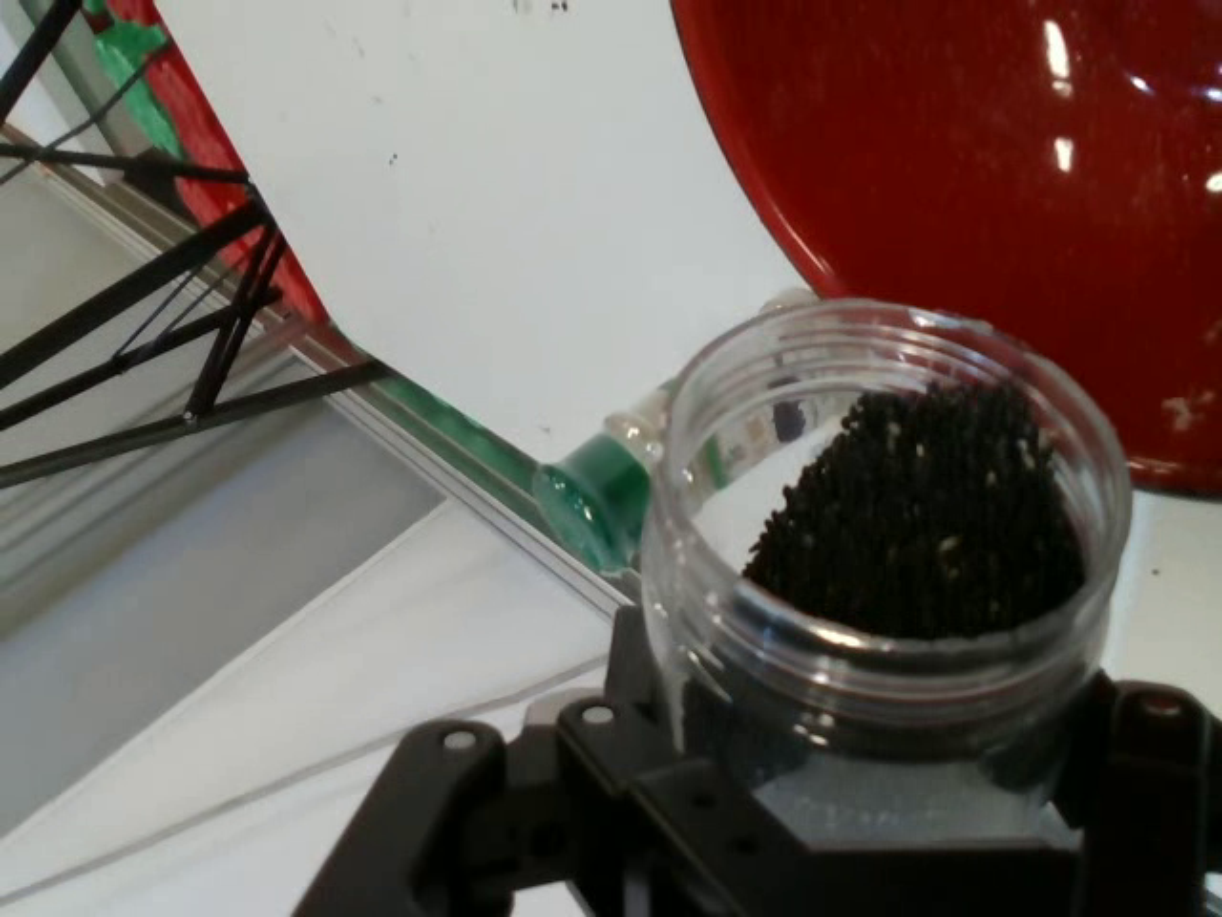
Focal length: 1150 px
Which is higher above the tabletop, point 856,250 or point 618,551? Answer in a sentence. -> Point 618,551 is higher.
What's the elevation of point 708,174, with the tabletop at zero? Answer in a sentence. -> It's 0 mm up.
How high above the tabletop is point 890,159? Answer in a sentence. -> It's 34 mm up.
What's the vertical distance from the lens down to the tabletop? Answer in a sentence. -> The camera is at 185 mm.
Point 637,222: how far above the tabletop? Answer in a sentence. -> It's 0 mm up.
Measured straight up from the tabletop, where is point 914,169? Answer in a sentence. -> It's 31 mm up.
